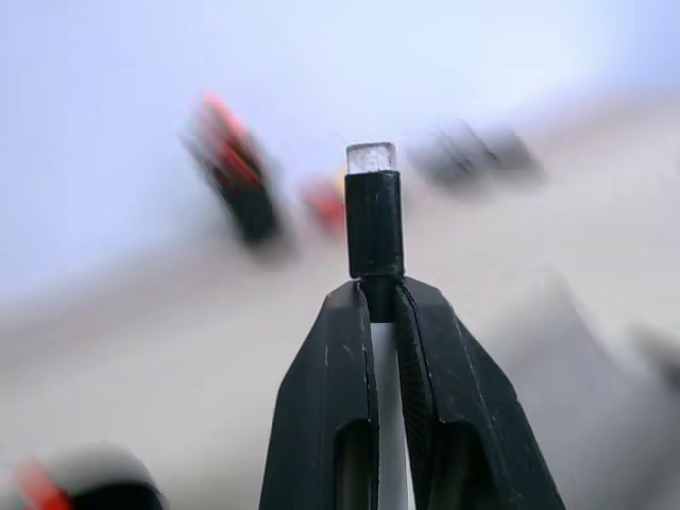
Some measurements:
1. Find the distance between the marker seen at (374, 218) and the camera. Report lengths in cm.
10
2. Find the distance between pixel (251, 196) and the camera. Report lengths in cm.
51
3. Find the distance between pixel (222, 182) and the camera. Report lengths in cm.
50
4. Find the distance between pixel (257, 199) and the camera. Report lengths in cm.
52
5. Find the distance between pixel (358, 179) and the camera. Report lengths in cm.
10
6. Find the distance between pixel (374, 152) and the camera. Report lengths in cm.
10
